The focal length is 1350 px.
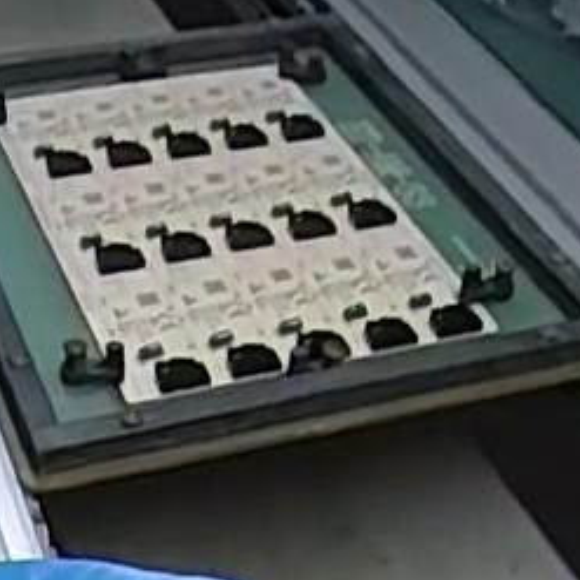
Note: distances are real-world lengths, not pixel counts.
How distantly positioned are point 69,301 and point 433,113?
0.187 meters

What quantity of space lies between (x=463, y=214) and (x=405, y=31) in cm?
11.3

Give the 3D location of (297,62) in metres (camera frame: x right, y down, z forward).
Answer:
(0.002, -0.097, 0.596)

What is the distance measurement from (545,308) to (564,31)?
208 mm

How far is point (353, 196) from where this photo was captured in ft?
1.700

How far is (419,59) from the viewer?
0.575 meters

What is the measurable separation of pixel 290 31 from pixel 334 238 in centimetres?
14.6

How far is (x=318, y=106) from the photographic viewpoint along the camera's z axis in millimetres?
575

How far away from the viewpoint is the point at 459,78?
1.845 ft

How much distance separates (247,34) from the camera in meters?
0.609

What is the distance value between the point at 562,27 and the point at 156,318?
27.4 centimetres

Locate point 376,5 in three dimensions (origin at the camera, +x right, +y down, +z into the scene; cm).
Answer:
(3.7, -12.2, 61.0)

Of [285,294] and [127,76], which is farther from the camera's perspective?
[127,76]

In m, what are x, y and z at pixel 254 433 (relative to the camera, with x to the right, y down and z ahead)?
(-0.011, 0.044, 0.412)

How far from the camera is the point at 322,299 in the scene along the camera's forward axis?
0.468 metres

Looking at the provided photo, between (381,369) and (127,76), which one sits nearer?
(381,369)

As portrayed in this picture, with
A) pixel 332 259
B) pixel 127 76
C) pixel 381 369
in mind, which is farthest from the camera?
pixel 127 76

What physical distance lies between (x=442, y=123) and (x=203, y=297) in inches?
5.82

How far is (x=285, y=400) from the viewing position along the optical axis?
41.6 centimetres

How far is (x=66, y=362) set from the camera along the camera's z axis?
16.57 inches

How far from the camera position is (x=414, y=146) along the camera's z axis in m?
0.556

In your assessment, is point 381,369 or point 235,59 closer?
point 381,369

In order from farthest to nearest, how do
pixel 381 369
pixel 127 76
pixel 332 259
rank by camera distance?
pixel 127 76, pixel 332 259, pixel 381 369
